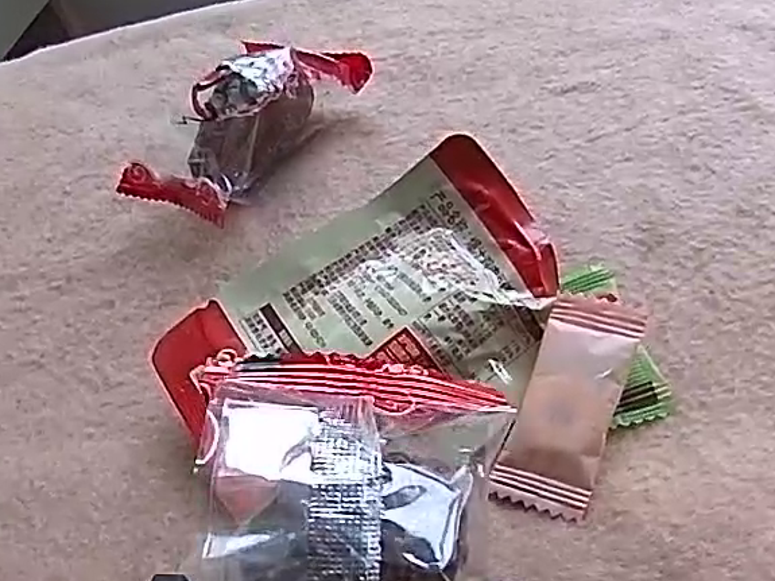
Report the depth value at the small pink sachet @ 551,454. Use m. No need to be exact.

Approximately 0.17m.

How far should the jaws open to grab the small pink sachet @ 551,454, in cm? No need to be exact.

2cm or so.

